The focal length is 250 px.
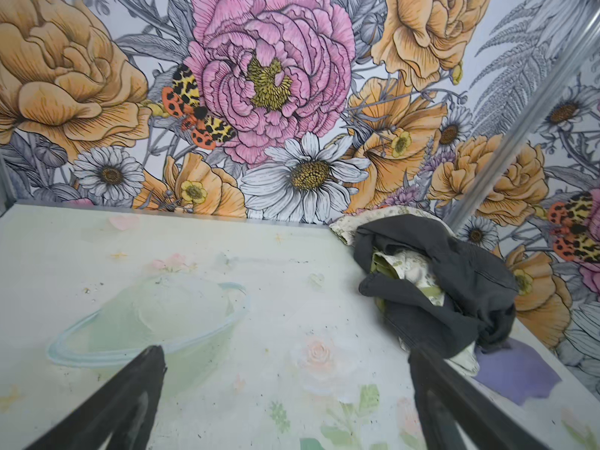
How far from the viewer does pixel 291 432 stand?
328 mm

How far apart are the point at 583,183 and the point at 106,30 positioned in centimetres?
103.8

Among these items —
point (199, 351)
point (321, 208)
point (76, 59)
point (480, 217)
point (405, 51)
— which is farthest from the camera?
point (480, 217)

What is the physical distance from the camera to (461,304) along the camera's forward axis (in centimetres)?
47.5

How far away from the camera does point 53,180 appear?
494 millimetres

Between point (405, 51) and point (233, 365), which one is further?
point (405, 51)

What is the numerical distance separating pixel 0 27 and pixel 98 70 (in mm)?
126

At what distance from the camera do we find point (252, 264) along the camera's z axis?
20.73 inches

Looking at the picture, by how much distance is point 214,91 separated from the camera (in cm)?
48.5

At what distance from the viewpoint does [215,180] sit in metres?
0.590

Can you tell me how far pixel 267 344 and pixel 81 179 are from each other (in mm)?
498

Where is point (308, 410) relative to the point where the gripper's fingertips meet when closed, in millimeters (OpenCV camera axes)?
(16, 188, 257)

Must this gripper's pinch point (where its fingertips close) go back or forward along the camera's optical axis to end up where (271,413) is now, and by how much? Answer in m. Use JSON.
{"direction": "forward", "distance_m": 0.241}

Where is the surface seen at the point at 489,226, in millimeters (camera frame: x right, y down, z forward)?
(586, 3, 816)

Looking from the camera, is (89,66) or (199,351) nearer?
(199,351)

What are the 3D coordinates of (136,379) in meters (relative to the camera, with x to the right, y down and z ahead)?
(-0.049, 0.043, 0.075)

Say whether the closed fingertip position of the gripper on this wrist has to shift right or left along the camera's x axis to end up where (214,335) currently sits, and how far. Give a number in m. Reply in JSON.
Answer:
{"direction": "left", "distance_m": 0.128}

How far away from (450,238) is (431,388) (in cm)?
58.3

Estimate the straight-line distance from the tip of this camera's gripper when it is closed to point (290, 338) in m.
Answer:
0.355

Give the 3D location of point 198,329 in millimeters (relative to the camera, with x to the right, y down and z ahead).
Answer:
(-158, 151, 389)

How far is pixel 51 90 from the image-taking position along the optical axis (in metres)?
0.413

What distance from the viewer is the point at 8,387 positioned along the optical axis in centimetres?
27.2

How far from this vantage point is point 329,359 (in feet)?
1.379

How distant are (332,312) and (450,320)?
194mm

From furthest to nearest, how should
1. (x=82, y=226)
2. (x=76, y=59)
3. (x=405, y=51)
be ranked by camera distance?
(x=405, y=51) > (x=82, y=226) > (x=76, y=59)

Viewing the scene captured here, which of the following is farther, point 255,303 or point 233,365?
point 255,303

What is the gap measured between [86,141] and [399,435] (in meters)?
0.708
